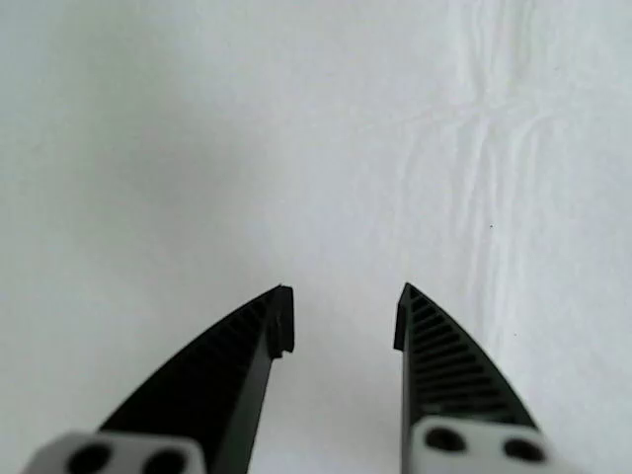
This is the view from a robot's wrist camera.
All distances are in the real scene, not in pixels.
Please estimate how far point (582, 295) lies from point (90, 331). 28.4 centimeters
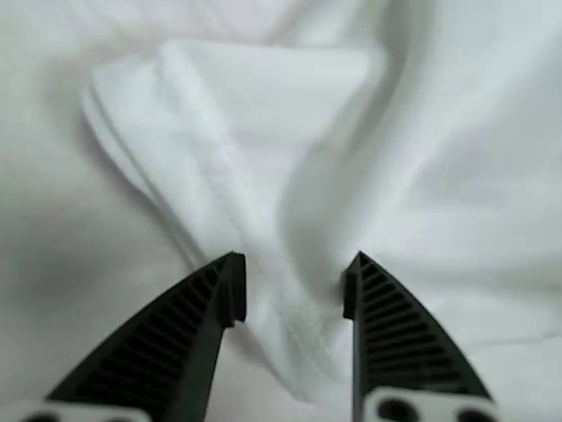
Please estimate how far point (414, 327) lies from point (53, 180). 9.8 centimeters
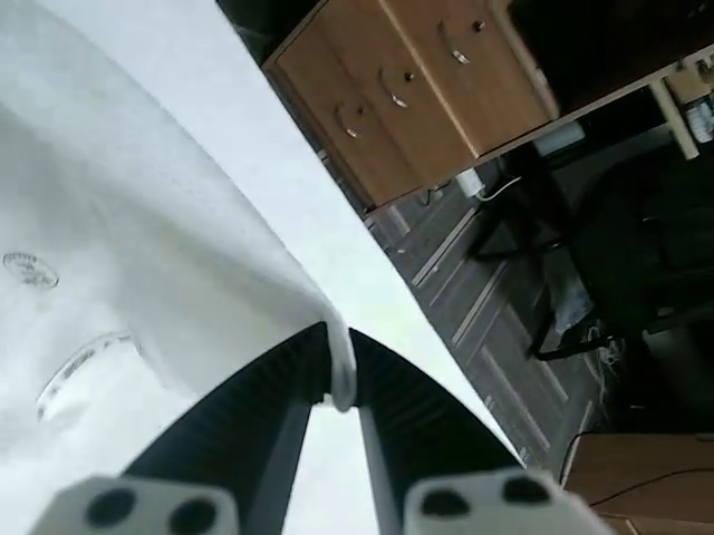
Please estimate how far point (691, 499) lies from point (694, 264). 77.7 centimeters
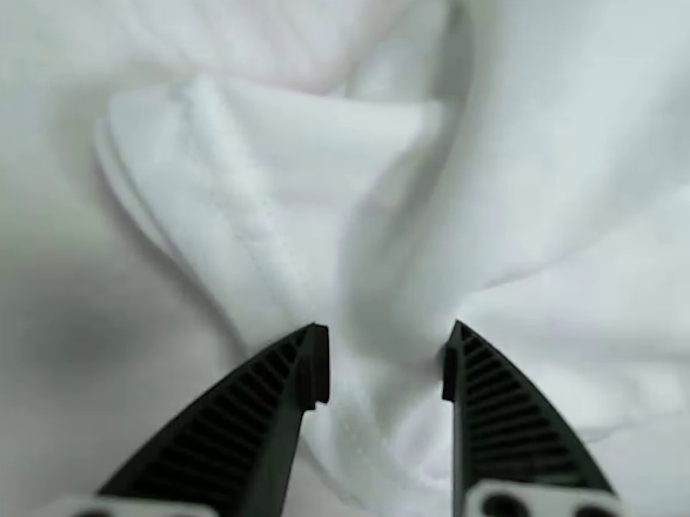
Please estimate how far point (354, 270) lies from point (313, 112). 4.2 centimeters
